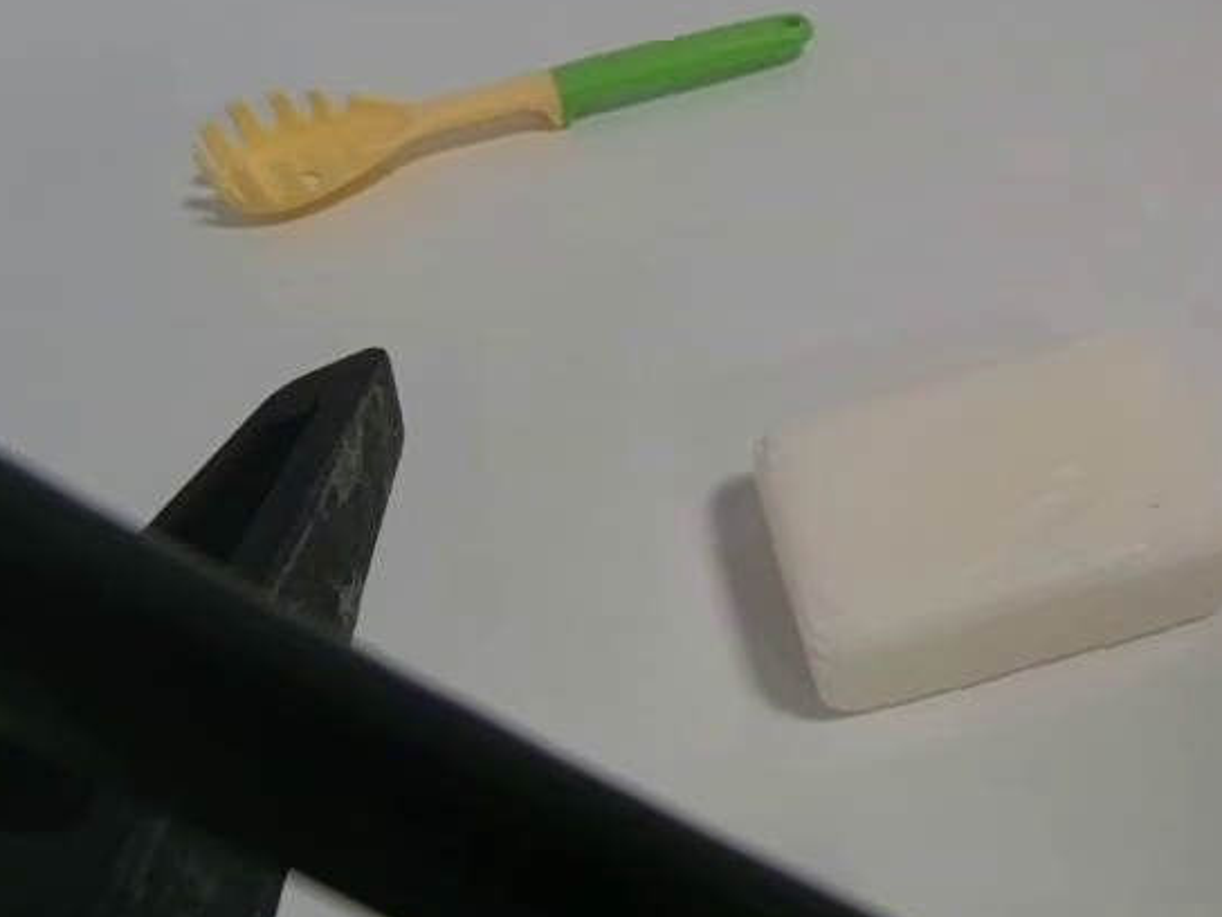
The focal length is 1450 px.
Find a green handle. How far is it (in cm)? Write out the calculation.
Location: (643, 73)
Edges: (559, 94), (811, 27)
Span in the image = √((811 − 559)² + (94 − 27)²) = 261 px
True span ≈ 7.4 cm
Depth = focal length × true span / span in the image = 1450 × 7.4 / 261 = 41.1 cm
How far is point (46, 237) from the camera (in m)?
0.41
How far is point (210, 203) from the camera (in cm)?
40.9
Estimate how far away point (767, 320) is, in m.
0.35
